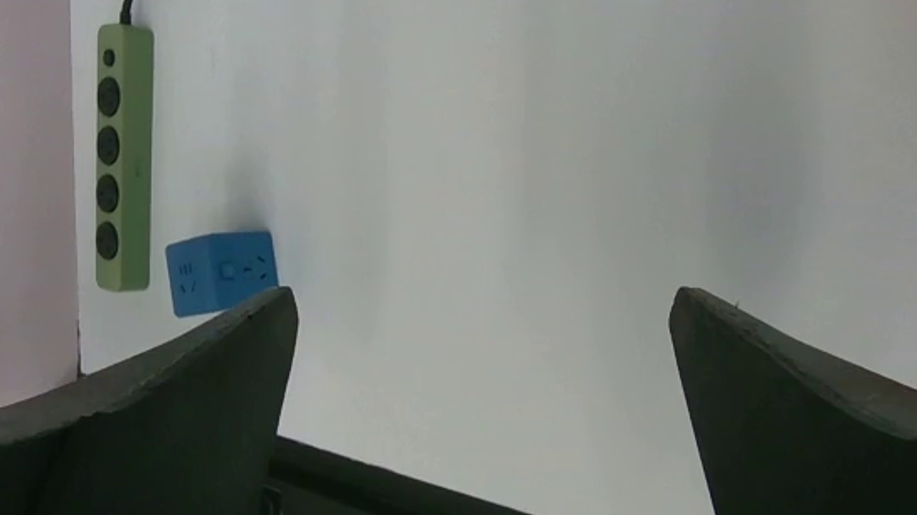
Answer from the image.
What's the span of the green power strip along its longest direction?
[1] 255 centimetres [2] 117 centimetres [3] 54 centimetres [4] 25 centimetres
[4]
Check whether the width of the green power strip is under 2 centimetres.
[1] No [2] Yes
[1]
